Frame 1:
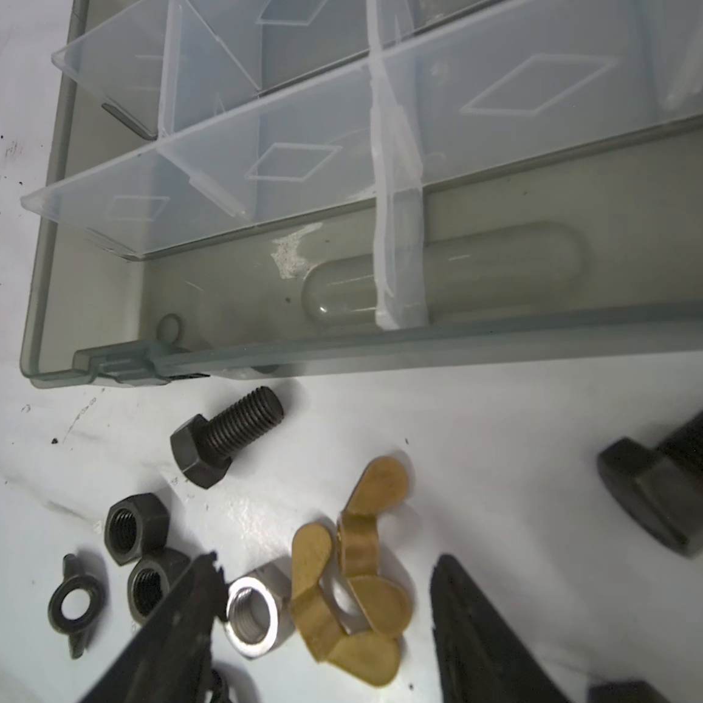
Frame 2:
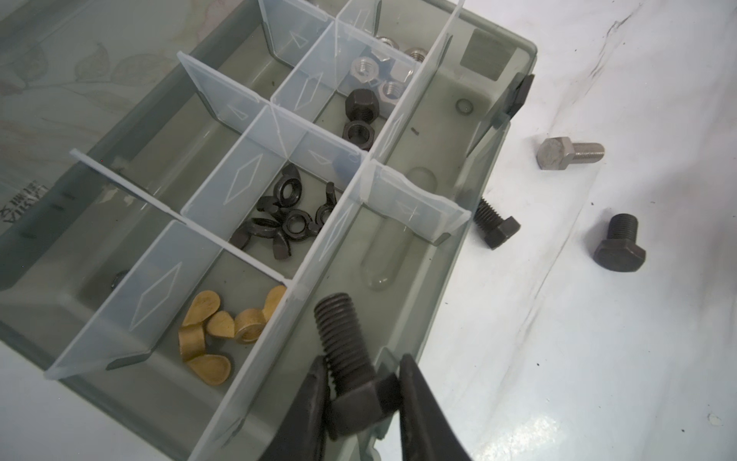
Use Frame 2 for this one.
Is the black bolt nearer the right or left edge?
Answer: right
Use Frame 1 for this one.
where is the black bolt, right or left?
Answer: left
